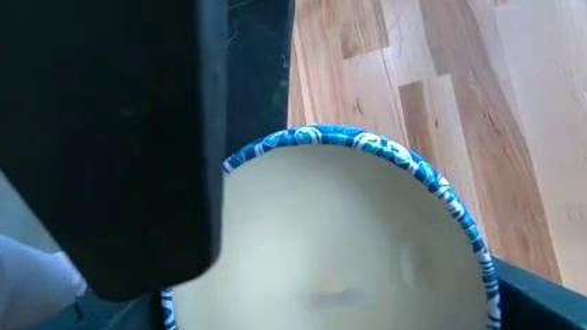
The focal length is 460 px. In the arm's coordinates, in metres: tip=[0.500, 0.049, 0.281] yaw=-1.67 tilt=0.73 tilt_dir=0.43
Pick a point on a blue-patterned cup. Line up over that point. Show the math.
Blue-patterned cup: at (333, 281)
Spot straight below the gripper: (328, 262)
Gap right in the image ≈ 0.003 m
Gap up in the image ≈ -0.005 m
Image right, in the arm's axes = (cos(yaw), sin(yaw)) = (cos(-1.67), sin(-1.67)) = (-0.099, -0.995)
Image up, in the arm's axes = (-sin(yaw), cos(yaw)) = (0.995, -0.099)
Move = gap right * image right + gap up * image up = 0.003 * (-0.099, -0.995) + (-0.005) * (0.995, -0.099) = (-0.005, -0.002) m
Goal = tip + move = (0.500, 0.049) + (-0.005, -0.002) = (0.495, 0.047) m
Distance to move = sqrt((-0.005)^2 + (-0.002)^2) = 0.005 m
Lined up before the move (within 0.02 m)? 0.005 < 0.02, so yes
